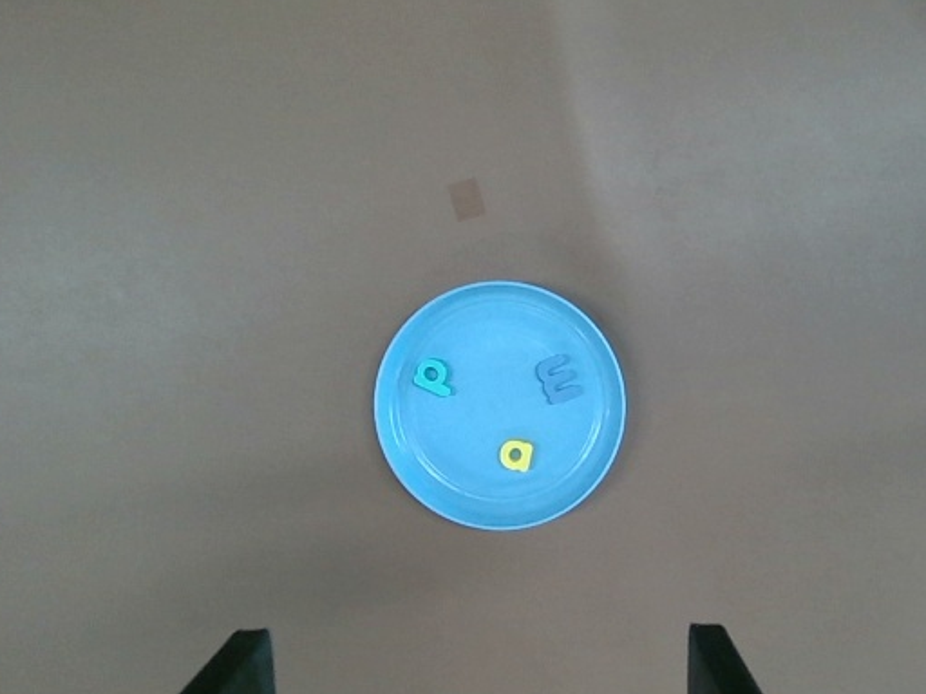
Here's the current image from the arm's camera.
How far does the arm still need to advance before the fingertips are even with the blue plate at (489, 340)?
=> Roughly 40.8 cm.
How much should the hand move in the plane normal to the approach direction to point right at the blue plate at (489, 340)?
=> Left by 2.2 cm, up by 5.4 cm.
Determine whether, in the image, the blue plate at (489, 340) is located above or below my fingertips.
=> Above.
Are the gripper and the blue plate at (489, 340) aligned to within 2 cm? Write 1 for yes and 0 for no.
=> 0
